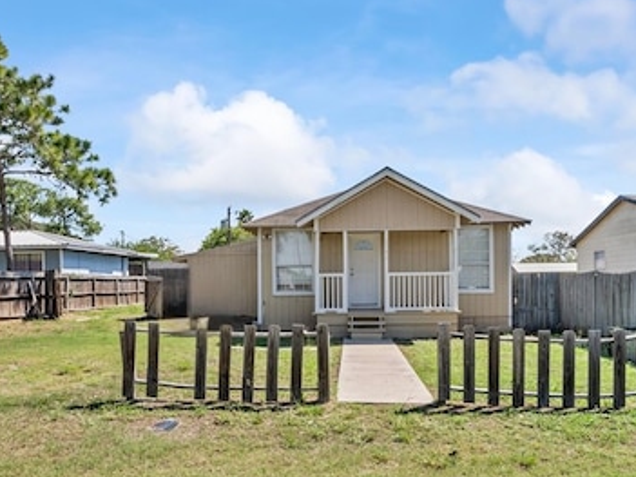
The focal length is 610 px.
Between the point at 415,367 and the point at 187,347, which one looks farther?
the point at 187,347

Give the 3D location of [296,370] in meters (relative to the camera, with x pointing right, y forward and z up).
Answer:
(-0.25, 6.92, -1.54)

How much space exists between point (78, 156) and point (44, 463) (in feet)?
66.5

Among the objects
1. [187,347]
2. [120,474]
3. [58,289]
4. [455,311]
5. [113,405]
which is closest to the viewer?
[120,474]

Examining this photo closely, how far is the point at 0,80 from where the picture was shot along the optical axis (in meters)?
19.3

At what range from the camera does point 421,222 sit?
15.4 meters

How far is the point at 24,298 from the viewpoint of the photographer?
20.6 m

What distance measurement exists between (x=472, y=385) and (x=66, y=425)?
14.5 ft

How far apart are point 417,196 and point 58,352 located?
354 inches

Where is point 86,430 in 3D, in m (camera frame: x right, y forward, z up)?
(-2.30, 5.94, -1.92)

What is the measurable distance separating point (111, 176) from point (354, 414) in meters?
20.7

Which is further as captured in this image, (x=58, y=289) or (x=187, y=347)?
(x=58, y=289)

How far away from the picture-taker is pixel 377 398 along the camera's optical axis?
7340mm

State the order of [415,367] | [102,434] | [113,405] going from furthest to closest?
1. [415,367]
2. [113,405]
3. [102,434]

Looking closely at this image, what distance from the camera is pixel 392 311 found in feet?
49.9

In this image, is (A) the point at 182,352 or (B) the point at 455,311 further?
(B) the point at 455,311

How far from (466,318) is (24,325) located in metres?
12.6

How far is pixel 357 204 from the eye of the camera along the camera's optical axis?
15.5m

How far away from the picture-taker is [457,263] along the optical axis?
1593cm

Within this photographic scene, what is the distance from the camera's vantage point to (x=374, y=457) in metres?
5.06

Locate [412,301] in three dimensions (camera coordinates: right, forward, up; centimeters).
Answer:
(245, 1561, -168)

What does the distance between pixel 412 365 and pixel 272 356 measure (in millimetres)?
4005

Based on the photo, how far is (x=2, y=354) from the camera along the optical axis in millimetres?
11800
